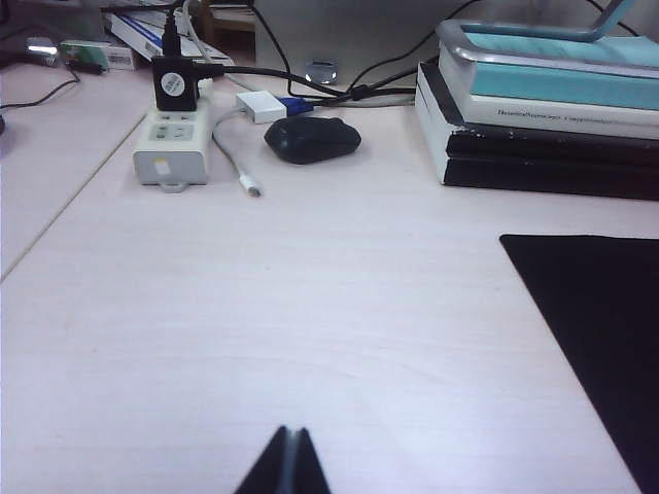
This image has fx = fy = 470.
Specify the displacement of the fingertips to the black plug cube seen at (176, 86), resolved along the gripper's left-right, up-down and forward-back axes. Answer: The move is 0.142 meters to the left, 0.001 meters up and 0.380 meters forward.
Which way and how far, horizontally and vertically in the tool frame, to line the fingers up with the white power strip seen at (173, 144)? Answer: To line the gripper up with the white power strip seen at (173, 144) in its own frame, it should move 0.129 meters to the left and 0.033 meters down.
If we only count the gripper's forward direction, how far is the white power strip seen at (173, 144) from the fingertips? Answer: Around 0.312 meters to go.
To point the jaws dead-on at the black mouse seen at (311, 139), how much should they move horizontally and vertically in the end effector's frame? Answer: To line the gripper up with the black mouse seen at (311, 139) in its own frame, it should move 0.020 meters to the left and 0.044 meters down.
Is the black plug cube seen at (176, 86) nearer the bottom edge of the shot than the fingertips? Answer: No.
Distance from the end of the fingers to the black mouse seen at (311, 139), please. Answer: The gap is 0.373 meters.
